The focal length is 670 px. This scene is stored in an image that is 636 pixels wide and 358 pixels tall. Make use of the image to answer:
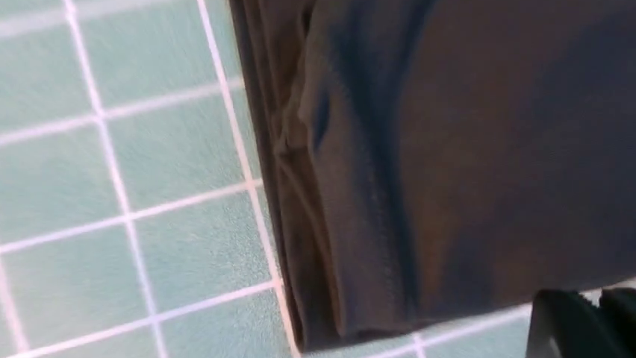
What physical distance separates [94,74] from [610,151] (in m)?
0.20

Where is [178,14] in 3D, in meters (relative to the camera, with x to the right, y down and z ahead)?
(-0.055, -0.065, 0.266)

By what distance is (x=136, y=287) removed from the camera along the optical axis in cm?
26.2

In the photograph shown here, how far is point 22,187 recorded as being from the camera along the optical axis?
259 millimetres

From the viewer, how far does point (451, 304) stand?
9.80 inches

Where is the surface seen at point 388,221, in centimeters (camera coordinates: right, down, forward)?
(2.5, 1.5, 24.1)

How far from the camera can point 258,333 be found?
267 millimetres

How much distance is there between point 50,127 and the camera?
0.26m

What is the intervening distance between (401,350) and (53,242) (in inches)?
5.60

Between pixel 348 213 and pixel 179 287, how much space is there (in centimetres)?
7.6

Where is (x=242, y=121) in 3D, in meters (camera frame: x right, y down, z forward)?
(-0.030, -0.023, 0.269)

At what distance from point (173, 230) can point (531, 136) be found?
0.14 meters

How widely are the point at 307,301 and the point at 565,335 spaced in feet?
0.56

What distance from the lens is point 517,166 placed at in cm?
24.7

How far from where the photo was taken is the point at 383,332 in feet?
0.87

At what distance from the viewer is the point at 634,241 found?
25.4cm

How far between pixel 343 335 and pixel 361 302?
22mm

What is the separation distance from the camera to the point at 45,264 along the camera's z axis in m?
0.26
